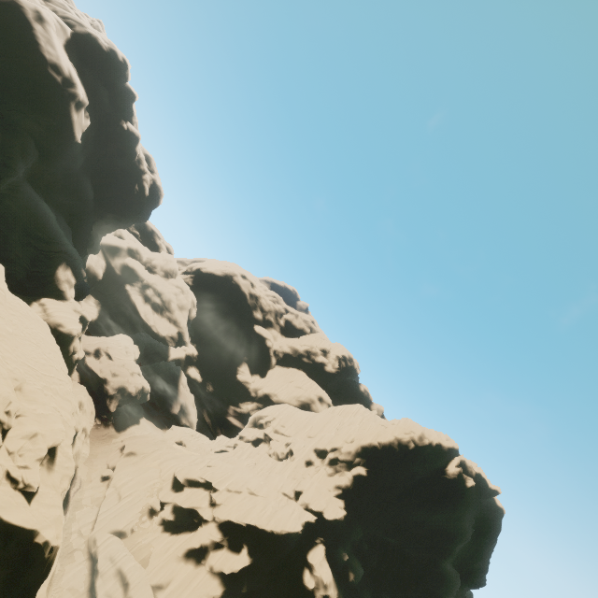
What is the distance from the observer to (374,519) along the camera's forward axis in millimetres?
42656

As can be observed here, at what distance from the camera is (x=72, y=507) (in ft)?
113

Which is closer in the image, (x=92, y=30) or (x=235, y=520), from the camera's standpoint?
(x=235, y=520)

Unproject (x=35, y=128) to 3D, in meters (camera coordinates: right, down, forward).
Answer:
(-32.14, -20.83, 36.53)

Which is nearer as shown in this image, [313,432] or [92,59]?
[92,59]

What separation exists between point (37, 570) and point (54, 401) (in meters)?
10.9

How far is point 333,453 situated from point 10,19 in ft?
215

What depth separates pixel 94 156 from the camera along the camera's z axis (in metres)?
50.2

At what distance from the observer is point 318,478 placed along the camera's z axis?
4462 centimetres

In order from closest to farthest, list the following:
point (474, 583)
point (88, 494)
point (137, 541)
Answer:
point (137, 541) < point (88, 494) < point (474, 583)

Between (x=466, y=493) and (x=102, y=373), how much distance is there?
60.5 meters

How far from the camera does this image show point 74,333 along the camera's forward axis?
36438mm

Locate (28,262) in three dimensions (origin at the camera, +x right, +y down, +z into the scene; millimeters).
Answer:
(-33700, -4598, 37250)

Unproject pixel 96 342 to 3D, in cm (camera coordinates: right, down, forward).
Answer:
(-3806, 817, 5625)

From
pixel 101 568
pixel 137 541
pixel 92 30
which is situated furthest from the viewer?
pixel 92 30

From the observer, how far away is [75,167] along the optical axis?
45188mm

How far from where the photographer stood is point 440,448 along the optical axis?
44.2 meters

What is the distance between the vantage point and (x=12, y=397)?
19.1m

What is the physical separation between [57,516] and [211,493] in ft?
67.9

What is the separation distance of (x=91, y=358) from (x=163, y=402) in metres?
25.9

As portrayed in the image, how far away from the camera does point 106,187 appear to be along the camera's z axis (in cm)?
5331

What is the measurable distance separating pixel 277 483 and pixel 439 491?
22394 mm

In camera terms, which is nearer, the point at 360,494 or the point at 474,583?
the point at 360,494
